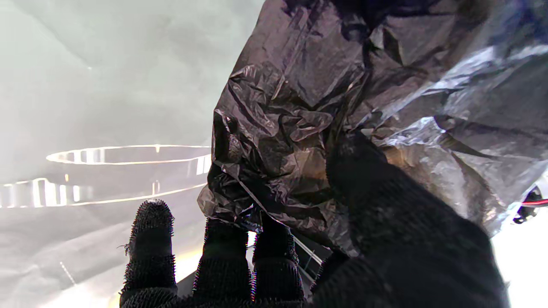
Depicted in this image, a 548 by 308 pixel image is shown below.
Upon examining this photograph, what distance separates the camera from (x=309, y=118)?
0.317ft

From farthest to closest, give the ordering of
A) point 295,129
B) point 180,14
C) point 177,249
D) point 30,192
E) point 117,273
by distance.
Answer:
1. point 177,249
2. point 117,273
3. point 180,14
4. point 30,192
5. point 295,129

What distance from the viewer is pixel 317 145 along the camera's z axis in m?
0.099

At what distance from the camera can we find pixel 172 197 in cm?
59.7

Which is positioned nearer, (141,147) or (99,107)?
(99,107)

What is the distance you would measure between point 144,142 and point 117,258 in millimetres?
280

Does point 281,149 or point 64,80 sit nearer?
point 281,149

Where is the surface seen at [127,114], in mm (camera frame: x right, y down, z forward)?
(-282, -86, 467)

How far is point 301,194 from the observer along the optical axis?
0.103m

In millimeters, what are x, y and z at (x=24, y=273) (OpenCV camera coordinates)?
(-448, 214, 418)

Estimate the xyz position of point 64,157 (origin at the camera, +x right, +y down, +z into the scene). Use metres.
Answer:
(-0.368, 0.001, 0.417)

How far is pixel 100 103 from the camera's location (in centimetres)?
42.7

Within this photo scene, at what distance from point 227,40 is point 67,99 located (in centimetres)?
35.9

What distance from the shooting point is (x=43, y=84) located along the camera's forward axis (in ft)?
1.165

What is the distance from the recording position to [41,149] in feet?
1.275

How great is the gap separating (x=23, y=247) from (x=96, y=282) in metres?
0.171

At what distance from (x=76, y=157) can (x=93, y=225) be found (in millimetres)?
149

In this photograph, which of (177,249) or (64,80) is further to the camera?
(177,249)

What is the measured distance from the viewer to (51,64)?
0.353 metres

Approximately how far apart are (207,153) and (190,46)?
0.265m

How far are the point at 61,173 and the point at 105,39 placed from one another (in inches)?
9.94

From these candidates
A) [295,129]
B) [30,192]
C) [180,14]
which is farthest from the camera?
[180,14]

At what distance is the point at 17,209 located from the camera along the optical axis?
1.282 ft
